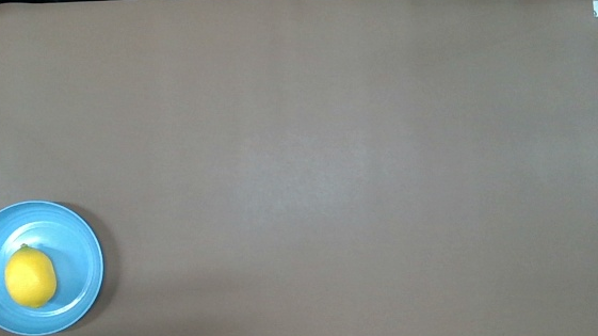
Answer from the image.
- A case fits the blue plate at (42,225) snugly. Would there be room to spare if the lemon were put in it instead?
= yes
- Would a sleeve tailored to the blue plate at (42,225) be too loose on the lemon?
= yes
